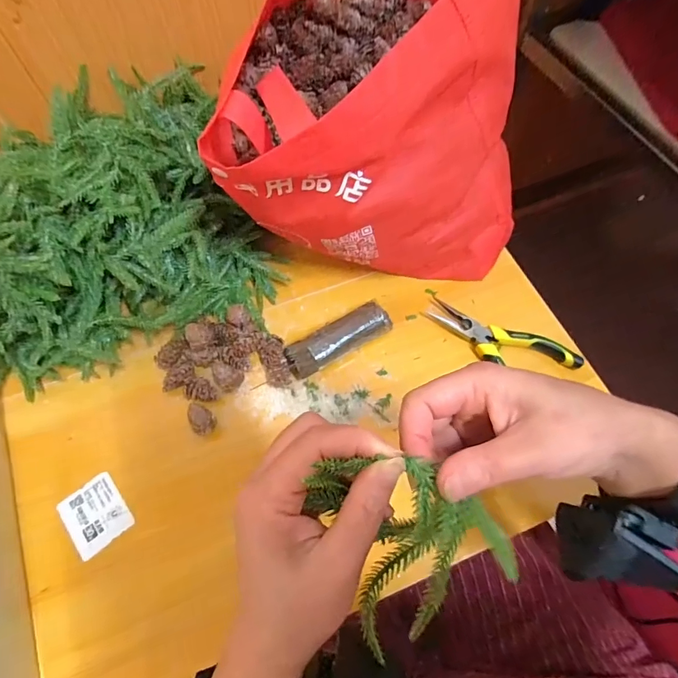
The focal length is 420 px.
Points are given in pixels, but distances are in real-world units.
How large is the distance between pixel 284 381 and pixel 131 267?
17.8cm

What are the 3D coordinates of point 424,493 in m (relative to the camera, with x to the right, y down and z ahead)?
(0.039, 0.069, 0.188)

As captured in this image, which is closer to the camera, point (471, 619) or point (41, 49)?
point (471, 619)

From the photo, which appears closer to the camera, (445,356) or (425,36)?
(425,36)

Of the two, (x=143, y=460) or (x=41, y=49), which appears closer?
(x=143, y=460)

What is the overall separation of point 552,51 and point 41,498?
86.6cm

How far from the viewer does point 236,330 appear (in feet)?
1.41

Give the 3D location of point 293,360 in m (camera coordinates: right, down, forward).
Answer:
(-0.045, 0.021, 0.407)

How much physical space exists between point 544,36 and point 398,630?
0.81m

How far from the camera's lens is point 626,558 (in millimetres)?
217

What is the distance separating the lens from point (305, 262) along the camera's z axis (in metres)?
0.50

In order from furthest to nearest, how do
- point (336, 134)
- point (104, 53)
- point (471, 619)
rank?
point (104, 53) → point (471, 619) → point (336, 134)

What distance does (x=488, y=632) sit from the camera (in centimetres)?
37.0

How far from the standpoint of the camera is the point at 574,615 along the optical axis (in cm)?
36.7

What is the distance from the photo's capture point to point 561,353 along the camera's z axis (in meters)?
0.42

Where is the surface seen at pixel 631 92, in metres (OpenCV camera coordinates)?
(0.386, -0.325, 0.554)

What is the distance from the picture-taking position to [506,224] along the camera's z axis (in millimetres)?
475

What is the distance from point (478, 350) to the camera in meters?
0.43

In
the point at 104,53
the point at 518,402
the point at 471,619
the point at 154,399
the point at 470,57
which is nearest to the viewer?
the point at 518,402

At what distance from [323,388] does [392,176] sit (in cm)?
20.8

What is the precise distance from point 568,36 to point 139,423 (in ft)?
2.53

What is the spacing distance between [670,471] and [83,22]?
64.2 cm

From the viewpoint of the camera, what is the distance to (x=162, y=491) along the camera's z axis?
393 mm
